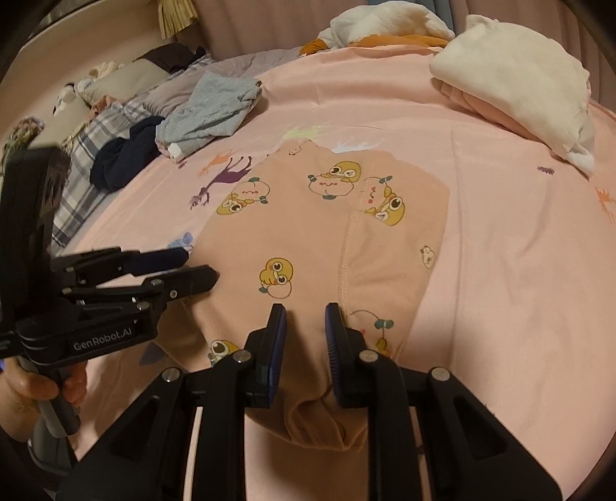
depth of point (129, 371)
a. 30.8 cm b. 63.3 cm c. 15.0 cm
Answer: c
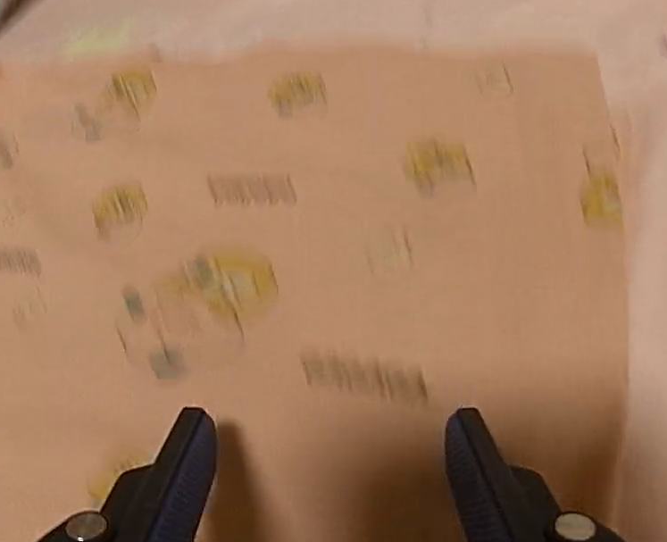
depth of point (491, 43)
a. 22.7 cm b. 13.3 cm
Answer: a
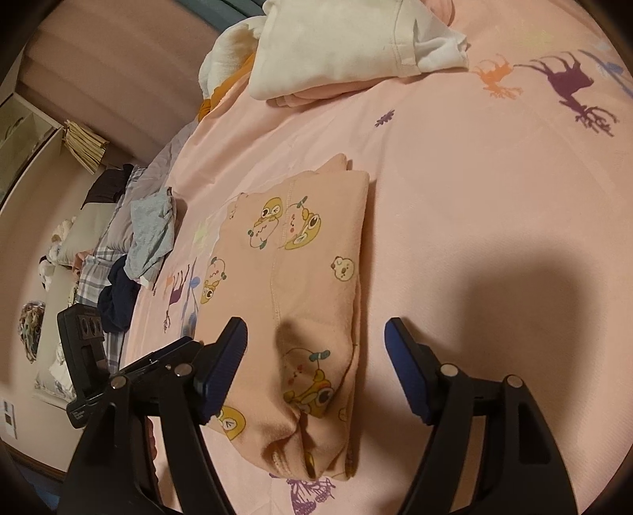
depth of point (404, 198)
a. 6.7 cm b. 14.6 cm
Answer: b
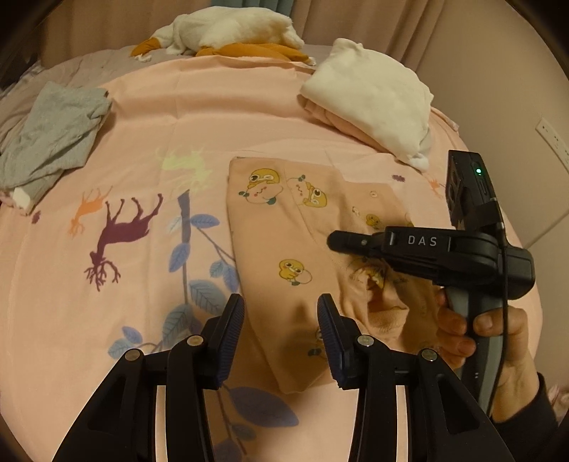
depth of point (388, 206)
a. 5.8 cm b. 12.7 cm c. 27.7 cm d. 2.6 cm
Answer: c
